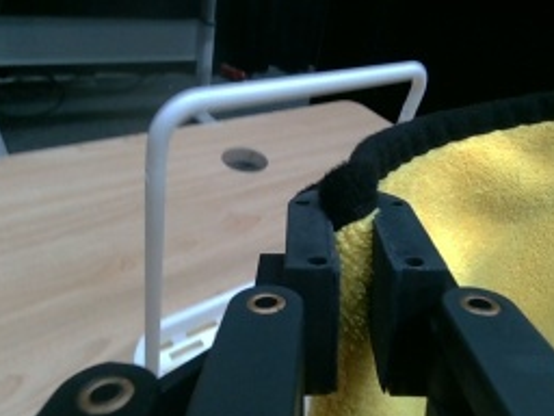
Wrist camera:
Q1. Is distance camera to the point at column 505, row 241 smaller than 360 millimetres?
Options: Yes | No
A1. Yes

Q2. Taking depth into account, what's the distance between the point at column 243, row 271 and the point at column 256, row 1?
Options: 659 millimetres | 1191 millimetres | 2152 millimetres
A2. 2152 millimetres

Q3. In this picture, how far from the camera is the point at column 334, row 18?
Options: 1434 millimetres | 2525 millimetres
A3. 1434 millimetres

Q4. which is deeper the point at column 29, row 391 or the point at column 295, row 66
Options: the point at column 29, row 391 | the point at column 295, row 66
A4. the point at column 295, row 66

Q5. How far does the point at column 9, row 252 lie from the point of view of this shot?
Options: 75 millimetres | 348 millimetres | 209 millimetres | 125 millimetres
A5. 348 millimetres

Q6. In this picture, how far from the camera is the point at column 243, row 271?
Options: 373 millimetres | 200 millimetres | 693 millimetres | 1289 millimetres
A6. 373 millimetres

